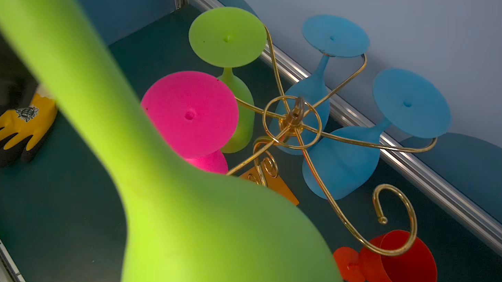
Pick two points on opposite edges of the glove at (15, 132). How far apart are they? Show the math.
Actual span ~ 11.7 cm
Edge pixels: (0, 114), (34, 155)
Apparent span = sqrt((34 - 0)**2 + (155 - 114)**2) = 53 px
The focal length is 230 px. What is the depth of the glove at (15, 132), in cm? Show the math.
Depth = focal length * actual span / apparent span = 230 * 11.7 / 53 = 50.8 cm
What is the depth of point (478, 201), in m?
0.502
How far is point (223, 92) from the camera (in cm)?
19.9
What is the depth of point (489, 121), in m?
0.404
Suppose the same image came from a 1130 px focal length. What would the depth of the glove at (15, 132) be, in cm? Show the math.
Depth = focal length * actual span / apparent span = 1130 * 11.7 / 53 = 249.5 cm
